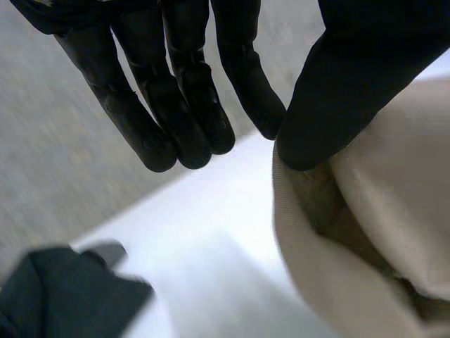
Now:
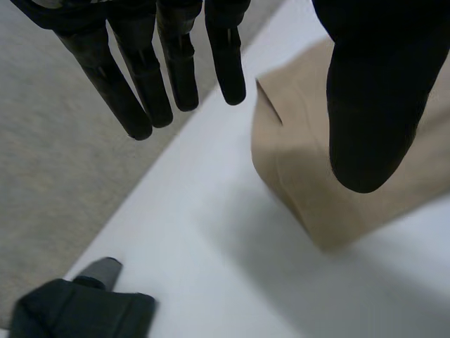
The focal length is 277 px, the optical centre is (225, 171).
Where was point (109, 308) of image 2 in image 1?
[106, 285]
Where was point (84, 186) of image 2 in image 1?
[113, 173]
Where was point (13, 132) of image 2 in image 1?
[75, 107]
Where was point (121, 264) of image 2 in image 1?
[125, 252]
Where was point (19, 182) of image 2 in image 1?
[62, 149]
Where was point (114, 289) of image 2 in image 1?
[114, 270]
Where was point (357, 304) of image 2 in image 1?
out of view
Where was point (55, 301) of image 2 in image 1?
[59, 263]
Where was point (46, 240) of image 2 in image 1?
[61, 209]
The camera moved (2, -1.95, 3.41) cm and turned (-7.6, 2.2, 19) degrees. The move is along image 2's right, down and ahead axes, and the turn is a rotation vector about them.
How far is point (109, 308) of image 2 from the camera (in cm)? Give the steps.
In image 1: (106, 285)
Lens distortion: small
Without the rotation = (106, 285) rotated by (7.6, -2.2, -19) degrees = (136, 278)
Shift in y = 278 - 308 = -30 px
Pixels from centre = 278 - 171 = 107 px
Depth = (focal length * move down - pixels from centre * move ahead) / shift = (277 * (-1.95) - 107 * 3.41) / (-30) = (-540.15 - 364.87) / (-30) = -905.02 / (-30) = 30.2 cm
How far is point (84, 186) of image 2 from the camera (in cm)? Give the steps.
In image 1: (113, 173)
Lens distortion: small
Without the rotation = (113, 173) rotated by (7.6, -2.2, -19) degrees = (102, 175)
Shift in x = 102 - 84 = 18 px
Pixels from centre = 102 - 225 = -123 px
Depth = (focal length * move right - pixels from centre * move ahead) / shift = (277 * 2 - (-123) * 3.41) / 18 = (554 - (-419.43)) / 18 = 973.43 / 18 = 54.1 cm
